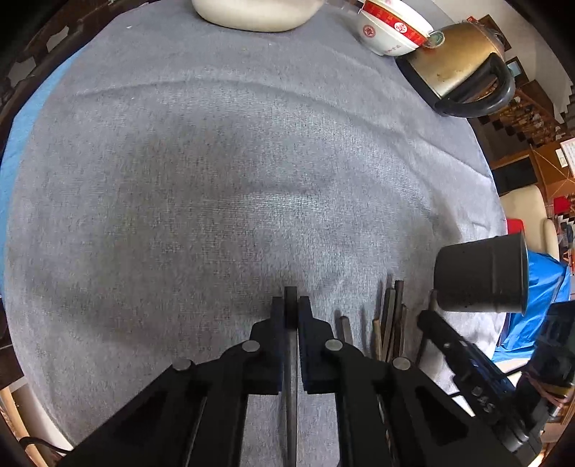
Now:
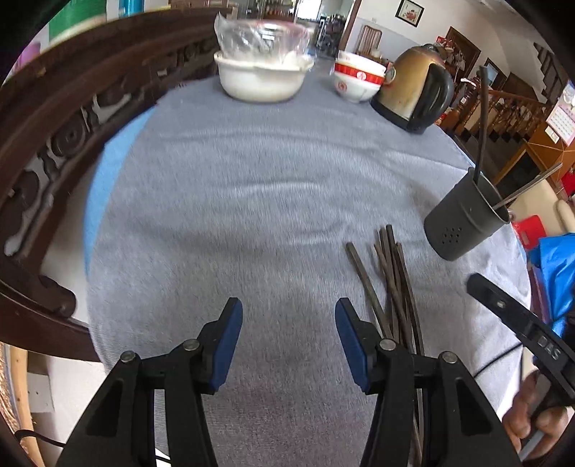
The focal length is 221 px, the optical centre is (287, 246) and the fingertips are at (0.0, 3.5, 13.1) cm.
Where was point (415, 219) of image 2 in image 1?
[429, 258]
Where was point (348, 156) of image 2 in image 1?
[366, 143]
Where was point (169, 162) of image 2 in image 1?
[76, 144]
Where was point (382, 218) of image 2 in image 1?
[393, 260]
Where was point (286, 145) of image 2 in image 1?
[270, 108]
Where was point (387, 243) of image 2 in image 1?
[391, 312]
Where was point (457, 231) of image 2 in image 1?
[474, 302]
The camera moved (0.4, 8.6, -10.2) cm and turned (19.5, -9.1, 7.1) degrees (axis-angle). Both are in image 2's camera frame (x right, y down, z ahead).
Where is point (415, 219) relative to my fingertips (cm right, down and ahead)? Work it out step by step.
Same point in image 1: (429, 258)
Lens distortion: large, but it has little effect on this depth
Corrected for the turn = (429, 258) rotated by (-19.5, 9.1, -7.1) degrees = (504, 320)
Shift in y = 320 - 219 = 101 px
Pixels from centre = 320 - 246 = 74 px
Depth = (focal length * move down - pixels from centre * move ahead) / shift = (221 * 8.6 - 74 * (-10.2)) / 101 = (1900.6 - (-754.8)) / 101 = 2655.4 / 101 = 26.3 cm
Right of the camera ~ 17.5 cm
Down from the camera ~ -3.7 cm
Offset = (right, down, depth) - fingertips = (17.5, -3.7, 26.3) - (0.0, 3.5, 13.1) = (17.5, -7.2, 13.2) cm
Would the fingertips close on that exact spot? no
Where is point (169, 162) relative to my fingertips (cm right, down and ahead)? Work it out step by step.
Same point in image 1: (76, 144)
Lens distortion: large, but it has little effect on this depth
Corrected for the turn = (76, 144) rotated by (-19.5, 9.1, -7.1) degrees = (141, 252)
Shift in y = 252 - 162 = 90 px
Pixels from centre = 252 - 246 = 6 px
Depth = (focal length * move down - pixels from centre * move ahead) / shift = (221 * 8.6 - 6 * (-10.2)) / 90 = (1900.6 - (-61.2)) / 90 = 1961.8 / 90 = 21.8 cm
Right of the camera ~ -13.7 cm
Down from the camera ~ -9.9 cm
Offset = (right, down, depth) - fingertips = (-13.7, -9.9, 21.8) - (0.0, 3.5, 13.1) = (-13.7, -13.4, 8.7) cm
Would the fingertips close on that exact spot? no
